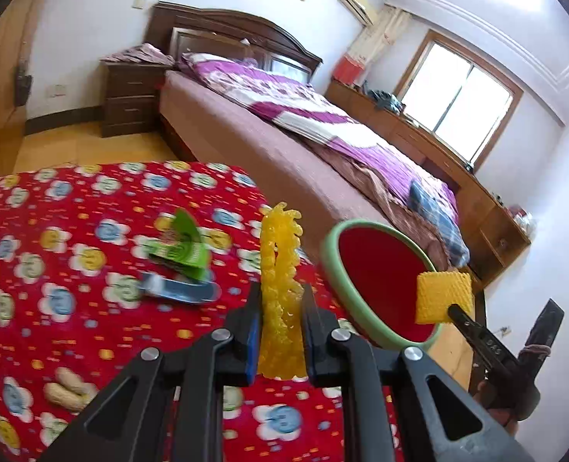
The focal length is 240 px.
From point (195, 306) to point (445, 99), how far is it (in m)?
3.71

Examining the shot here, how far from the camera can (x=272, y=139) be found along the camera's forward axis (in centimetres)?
90.0

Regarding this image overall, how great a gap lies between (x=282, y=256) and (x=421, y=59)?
12.544 feet

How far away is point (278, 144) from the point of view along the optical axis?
2.908 ft

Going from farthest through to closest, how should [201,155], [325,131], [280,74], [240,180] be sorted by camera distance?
[280,74] > [201,155] > [325,131] > [240,180]

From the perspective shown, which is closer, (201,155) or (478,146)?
(201,155)

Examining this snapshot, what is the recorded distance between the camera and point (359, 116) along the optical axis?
2828 millimetres

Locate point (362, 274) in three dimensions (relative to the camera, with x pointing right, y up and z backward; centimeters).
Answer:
(16.0, -8.9, -46.2)

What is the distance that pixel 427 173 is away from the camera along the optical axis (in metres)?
1.79

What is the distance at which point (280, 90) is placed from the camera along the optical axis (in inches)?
64.19

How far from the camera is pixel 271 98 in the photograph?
131.1 cm

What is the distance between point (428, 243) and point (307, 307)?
28.59 inches

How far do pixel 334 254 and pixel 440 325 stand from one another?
0.22m

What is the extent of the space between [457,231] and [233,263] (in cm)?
83.7

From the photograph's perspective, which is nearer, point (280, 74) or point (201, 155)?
point (201, 155)

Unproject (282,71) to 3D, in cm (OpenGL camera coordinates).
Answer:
(-2.3, 172.5, -214.0)

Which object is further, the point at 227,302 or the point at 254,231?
the point at 254,231

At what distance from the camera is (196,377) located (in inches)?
2.11

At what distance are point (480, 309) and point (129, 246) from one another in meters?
2.35

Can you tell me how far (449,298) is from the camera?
0.796 feet

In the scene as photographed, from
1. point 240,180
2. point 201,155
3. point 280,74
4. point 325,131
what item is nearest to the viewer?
point 240,180

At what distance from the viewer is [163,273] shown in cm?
20.8

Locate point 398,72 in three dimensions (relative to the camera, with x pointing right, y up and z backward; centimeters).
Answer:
(163.9, 227.9, -256.3)
